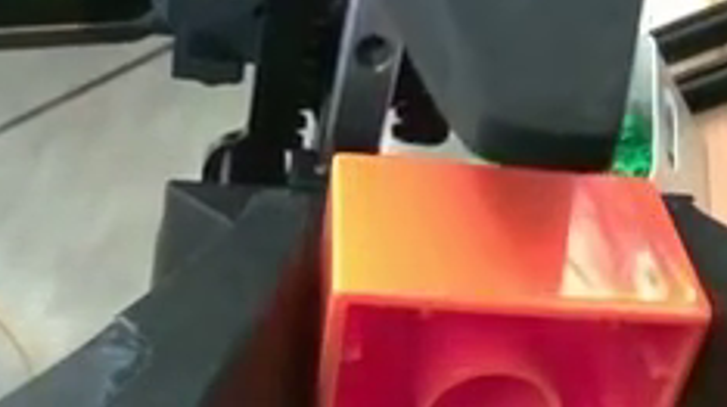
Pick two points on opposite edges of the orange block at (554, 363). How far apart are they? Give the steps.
True size ~ 3.1 cm
Endpoints: (325, 343), (687, 375)
Size in the image = sqrt((687 - 325)**2 + (375 - 343)**2) = 363 px
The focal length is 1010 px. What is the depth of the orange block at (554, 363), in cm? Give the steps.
Distance = focal length * true size / size in the image = 1010 * 3.1 / 363 = 8.6 cm
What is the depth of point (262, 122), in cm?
17.2
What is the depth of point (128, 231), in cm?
299.8
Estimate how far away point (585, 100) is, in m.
0.082
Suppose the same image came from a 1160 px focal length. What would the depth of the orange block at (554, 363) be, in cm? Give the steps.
Distance = focal length * true size / size in the image = 1160 * 3.1 / 363 = 9.9 cm
